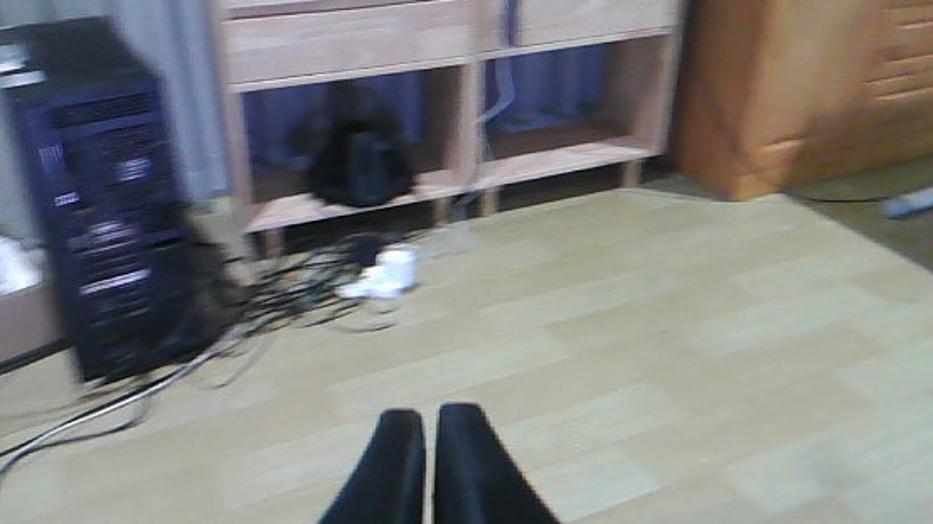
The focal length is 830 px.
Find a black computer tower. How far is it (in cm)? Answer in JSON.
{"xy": [98, 191], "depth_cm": 142.5}
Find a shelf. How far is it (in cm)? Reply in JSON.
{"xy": [357, 39], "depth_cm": 174.7}
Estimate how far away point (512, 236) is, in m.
2.104
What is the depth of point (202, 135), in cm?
224.7
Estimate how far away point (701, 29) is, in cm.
224.4
